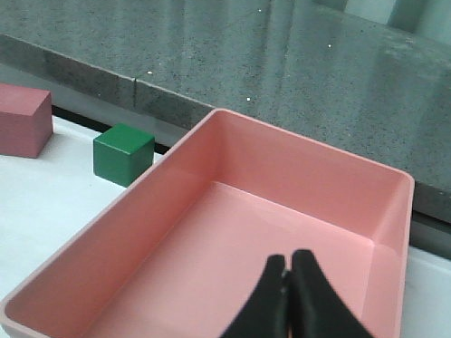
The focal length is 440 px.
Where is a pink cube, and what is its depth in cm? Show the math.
Pixel: (24, 106)
Opposite edges: (26, 88), (26, 156)
Size in pixels = 156 - 88 = 68 px
Actual size ≈ 8.1 cm
Depth = focal length * actual size / size in pixels = 440 * 8.1 / 68 = 52.4 cm
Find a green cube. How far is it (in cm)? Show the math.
Pixel: (123, 148)
Opposite edges: (111, 180), (131, 128)
Size in pixels = sqrt((131 - 111)^2 + (180 - 128)^2) = 56 px
Actual size ≈ 6.6 cm
Depth = focal length * actual size / size in pixels = 440 * 6.6 / 56 = 51.9 cm
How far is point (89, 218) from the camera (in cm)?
47.4
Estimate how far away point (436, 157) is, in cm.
56.0
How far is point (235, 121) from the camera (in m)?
0.515
